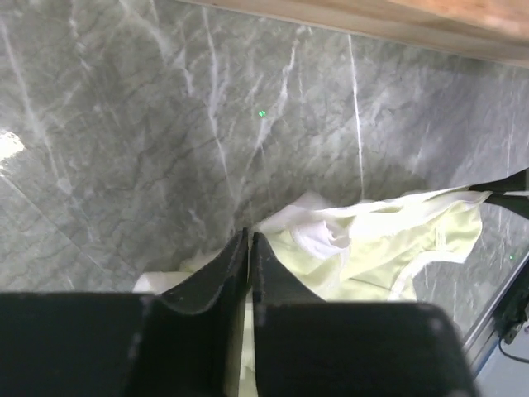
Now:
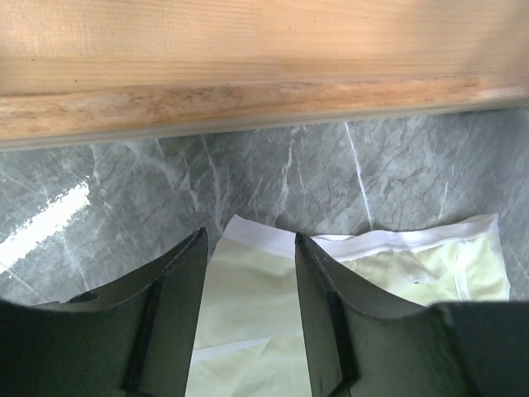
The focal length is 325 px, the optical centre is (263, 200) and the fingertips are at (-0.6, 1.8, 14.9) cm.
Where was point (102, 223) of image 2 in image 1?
[77, 87]
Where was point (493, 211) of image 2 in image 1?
[461, 159]
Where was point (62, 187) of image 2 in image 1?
[27, 27]
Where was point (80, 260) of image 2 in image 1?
[46, 127]
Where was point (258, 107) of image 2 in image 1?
out of view
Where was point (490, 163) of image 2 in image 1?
[465, 112]
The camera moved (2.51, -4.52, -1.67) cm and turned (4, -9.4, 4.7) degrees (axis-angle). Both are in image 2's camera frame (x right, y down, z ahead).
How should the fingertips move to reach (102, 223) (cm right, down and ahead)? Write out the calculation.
In image 1: (77, 87)
Lens distortion: small
Without the rotation = (77, 87) rotated by (-4, 9.4, -4.7) degrees = (138, 131)
Disparity in y = 131 - 223 = -92 px
Pixels from centre = 131 - 200 = -69 px
Depth = (focal length * move down - pixels from centre * move ahead) / disparity = (325 * (-4.52) - (-69) * (-1.67)) / (-92) = (-1469 - 115.23) / (-92) = -1584.23 / (-92) = 17.2 cm
Right of the camera = (x - centre x) * depth / focal length = (102 - 263) * 17.2 / 325 = -8.5 cm
Down from the camera = (y - centre y) * depth / focal length = (223 - 200) * 17.2 / 325 = 1.2 cm
From the fingertips = (right, down, depth) - fingertips = (-8.5, 1.2, 17.2) - (-0.6, 1.8, 14.9) = (-7.9, -0.6, 2.3) cm
Between the fingers? no
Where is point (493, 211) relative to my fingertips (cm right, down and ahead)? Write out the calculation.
In image 1: (461, 159)
Lens distortion: small
Without the rotation = (461, 159) rotated by (-4, 9.4, -4.7) degrees = (537, 158)
Disparity in y = 158 - 211 = -53 px
Pixels from centre = 158 - 200 = -42 px
Depth = (focal length * move down - pixels from centre * move ahead) / disparity = (325 * (-4.52) - (-42) * (-1.67)) / (-53) = (-1469 - 70.14) / (-53) = -1539.14 / (-53) = 29.0 cm
Right of the camera ≈ 20.8 cm
Down from the camera ≈ 1.0 cm
From the fingertips = (right, down, depth) - fingertips = (20.8, 1.0, 29.0) - (-0.6, 1.8, 14.9) = (21.4, -0.8, 14.1) cm
Between the fingers? no
